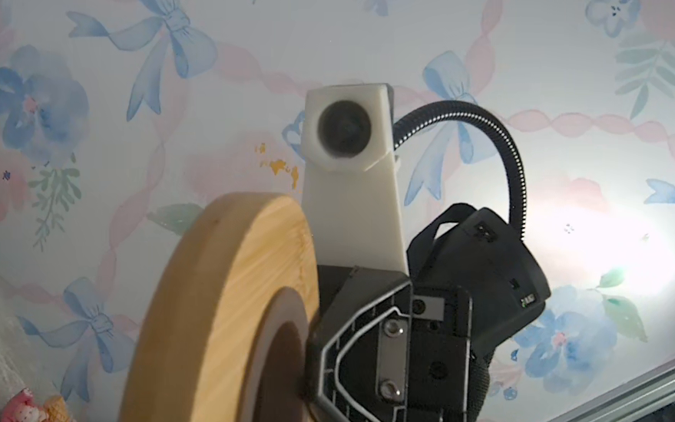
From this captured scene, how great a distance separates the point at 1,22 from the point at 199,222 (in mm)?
734

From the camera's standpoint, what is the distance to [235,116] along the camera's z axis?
2.291 ft

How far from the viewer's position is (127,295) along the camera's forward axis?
70.2 cm

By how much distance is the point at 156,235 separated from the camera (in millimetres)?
699

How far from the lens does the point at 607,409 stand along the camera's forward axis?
81.8 centimetres

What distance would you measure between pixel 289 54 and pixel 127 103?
9.14 inches

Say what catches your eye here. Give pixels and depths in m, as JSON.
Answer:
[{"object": "disc", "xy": [200, 388], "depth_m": 0.075}]

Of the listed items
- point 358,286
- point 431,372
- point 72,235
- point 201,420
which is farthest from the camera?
point 72,235

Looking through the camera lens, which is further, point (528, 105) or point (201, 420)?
point (528, 105)

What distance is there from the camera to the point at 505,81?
2.434ft

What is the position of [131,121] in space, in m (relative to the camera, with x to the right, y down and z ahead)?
(-0.288, -0.116, 0.678)

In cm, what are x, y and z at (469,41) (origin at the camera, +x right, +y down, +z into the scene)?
(16.4, -20.8, 73.0)

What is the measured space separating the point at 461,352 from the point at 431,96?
0.552 meters

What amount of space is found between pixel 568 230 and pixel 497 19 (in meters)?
0.283

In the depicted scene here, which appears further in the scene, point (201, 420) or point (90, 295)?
point (90, 295)

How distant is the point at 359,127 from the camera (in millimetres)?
216

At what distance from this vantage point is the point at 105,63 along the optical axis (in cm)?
66.5

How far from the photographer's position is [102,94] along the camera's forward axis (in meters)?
0.668
